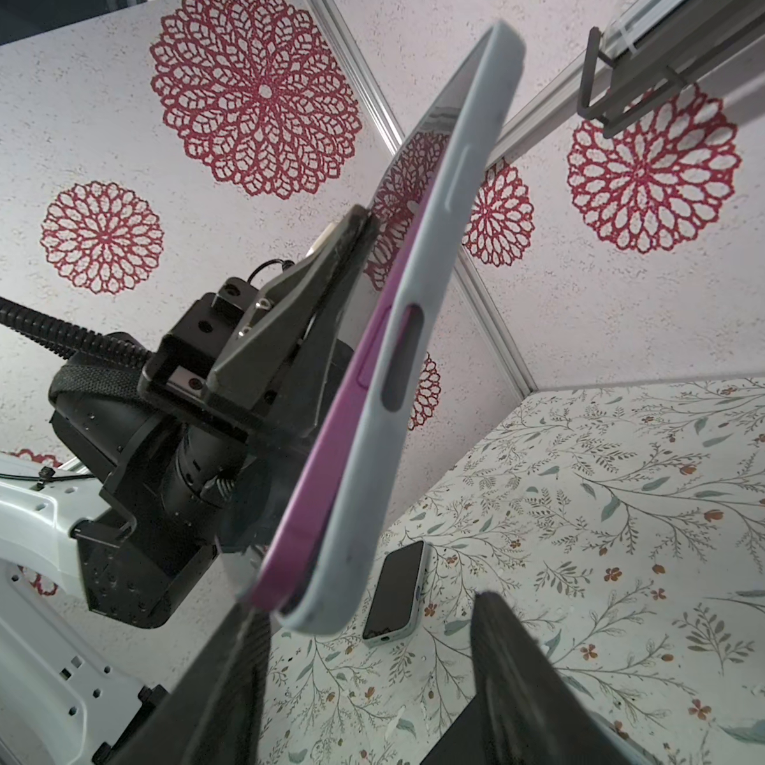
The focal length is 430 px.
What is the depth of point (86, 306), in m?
0.663
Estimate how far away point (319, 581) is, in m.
0.074
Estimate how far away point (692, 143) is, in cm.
50.7
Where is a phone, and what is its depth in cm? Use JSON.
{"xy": [391, 623], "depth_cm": 51.2}
